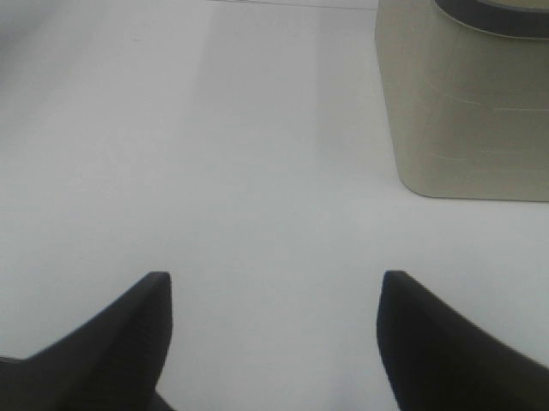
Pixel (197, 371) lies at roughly 12.9in from the camera.
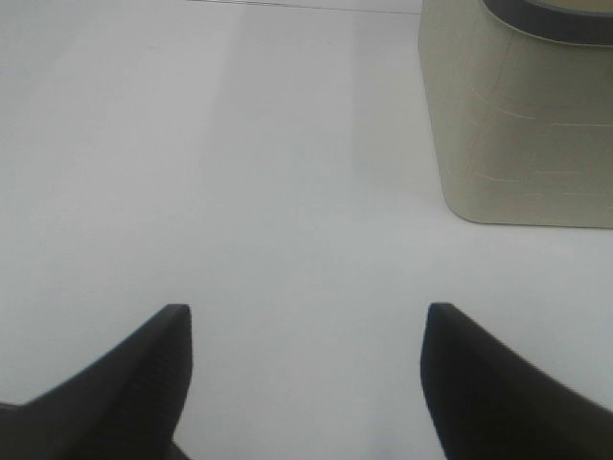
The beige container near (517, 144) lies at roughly 13.9in from the camera.
